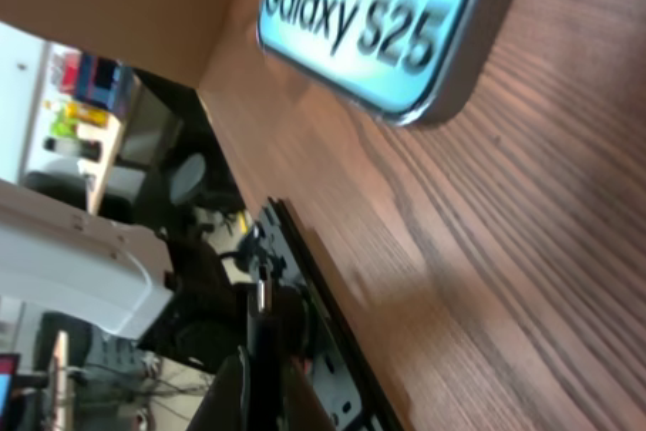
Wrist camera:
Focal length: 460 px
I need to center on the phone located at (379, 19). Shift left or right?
right

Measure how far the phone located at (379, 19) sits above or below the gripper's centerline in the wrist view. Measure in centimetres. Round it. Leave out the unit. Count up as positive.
7

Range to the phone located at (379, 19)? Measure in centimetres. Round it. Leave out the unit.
7

